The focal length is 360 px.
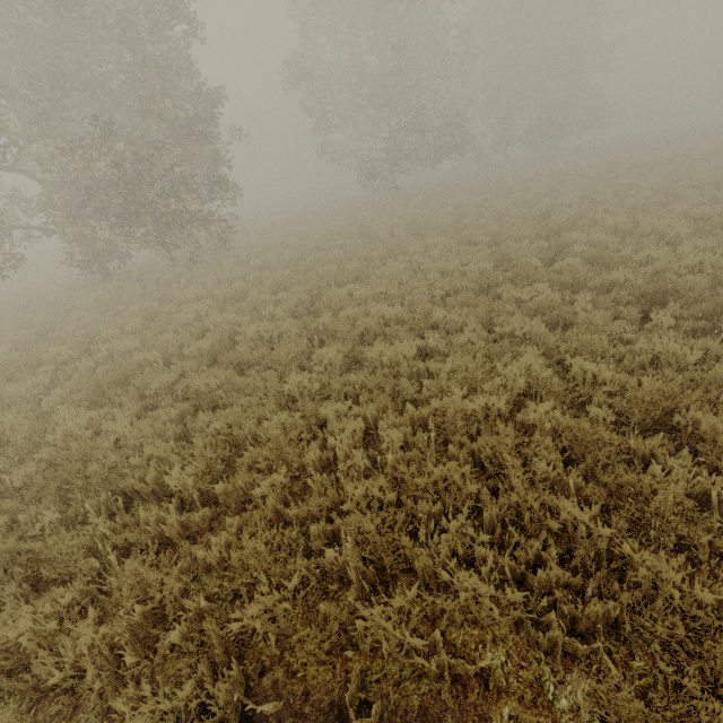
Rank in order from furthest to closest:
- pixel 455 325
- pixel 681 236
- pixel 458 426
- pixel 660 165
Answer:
1. pixel 660 165
2. pixel 681 236
3. pixel 455 325
4. pixel 458 426

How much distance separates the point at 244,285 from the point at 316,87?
21796 mm

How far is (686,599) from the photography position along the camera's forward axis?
2576mm

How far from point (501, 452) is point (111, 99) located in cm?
1958

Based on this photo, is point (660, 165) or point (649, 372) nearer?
point (649, 372)

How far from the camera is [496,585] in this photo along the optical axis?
3197 millimetres

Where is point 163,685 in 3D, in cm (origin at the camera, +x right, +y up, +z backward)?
(-164, -267, -298)

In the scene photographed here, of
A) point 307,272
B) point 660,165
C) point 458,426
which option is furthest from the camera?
point 660,165

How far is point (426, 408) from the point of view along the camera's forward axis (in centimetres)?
520

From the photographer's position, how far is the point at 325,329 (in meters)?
8.42

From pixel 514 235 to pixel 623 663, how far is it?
11.7m

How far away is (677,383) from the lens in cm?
430

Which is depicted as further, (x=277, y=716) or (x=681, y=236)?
(x=681, y=236)

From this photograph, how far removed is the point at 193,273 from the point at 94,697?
1475 centimetres

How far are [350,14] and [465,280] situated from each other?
2883cm

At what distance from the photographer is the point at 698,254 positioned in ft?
23.7

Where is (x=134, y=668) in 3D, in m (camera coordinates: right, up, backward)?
(-1.92, -2.60, -3.06)

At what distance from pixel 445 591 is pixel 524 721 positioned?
0.94 meters

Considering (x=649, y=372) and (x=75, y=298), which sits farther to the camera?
(x=75, y=298)

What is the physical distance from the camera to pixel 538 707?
2.48 m

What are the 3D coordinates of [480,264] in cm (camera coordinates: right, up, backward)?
(316, 256, -958)

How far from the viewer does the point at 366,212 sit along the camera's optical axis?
79.5ft

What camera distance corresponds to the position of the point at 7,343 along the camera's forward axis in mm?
11211
